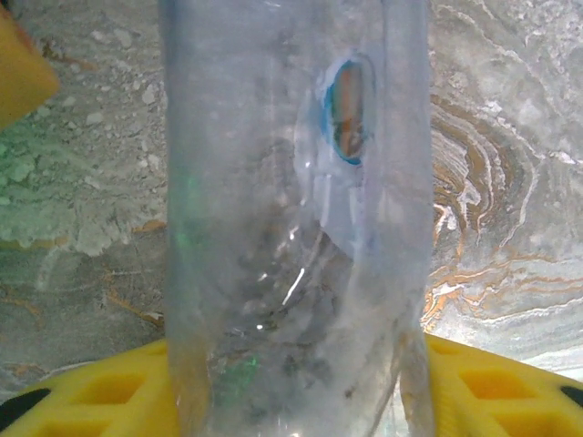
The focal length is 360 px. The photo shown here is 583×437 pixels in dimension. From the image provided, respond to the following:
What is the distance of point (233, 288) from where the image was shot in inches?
3.92

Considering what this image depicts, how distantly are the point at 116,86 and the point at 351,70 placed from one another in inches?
2.67

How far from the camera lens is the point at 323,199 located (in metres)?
0.106

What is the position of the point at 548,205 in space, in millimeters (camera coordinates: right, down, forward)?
(89, -5, 124)

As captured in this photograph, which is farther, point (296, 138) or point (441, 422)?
point (296, 138)

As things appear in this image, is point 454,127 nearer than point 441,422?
No

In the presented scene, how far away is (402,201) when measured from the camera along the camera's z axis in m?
0.113

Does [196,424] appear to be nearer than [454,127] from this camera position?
Yes

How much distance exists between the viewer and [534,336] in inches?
4.80

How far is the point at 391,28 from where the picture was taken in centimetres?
11.3

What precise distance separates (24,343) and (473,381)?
10.8 centimetres

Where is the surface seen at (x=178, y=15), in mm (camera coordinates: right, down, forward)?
(-33, -58, 100)

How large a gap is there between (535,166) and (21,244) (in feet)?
0.524

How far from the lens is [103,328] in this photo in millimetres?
96

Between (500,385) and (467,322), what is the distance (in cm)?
5.2

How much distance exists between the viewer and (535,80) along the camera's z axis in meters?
0.124

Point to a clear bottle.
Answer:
[291,272]

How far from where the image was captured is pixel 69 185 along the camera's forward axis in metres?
0.094
